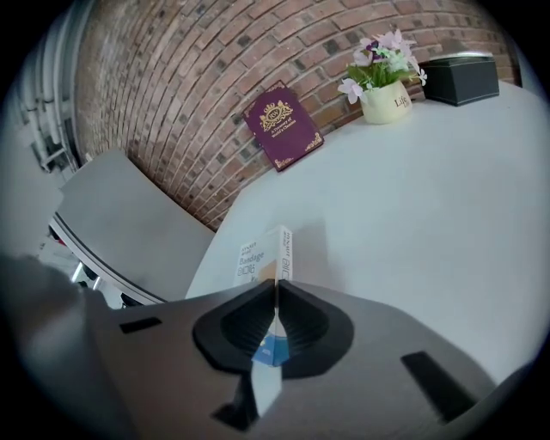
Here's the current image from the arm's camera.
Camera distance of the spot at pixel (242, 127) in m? 0.40
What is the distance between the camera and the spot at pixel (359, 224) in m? 0.13
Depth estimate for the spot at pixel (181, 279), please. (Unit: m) 0.55
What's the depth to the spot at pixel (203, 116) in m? 0.38
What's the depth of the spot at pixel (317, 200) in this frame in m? 0.20
